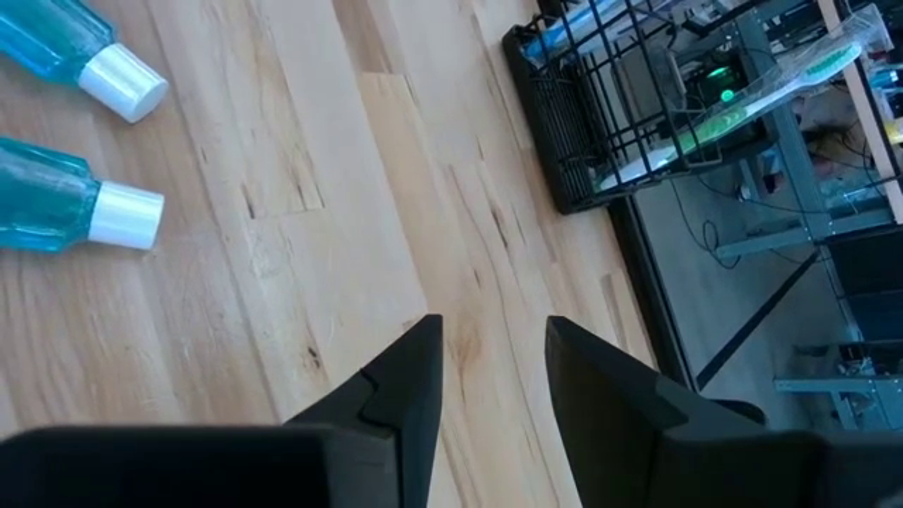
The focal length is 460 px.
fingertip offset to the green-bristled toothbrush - Right by 19.2 centimeters, up by 3.6 centimeters, forward by 23.9 centimeters
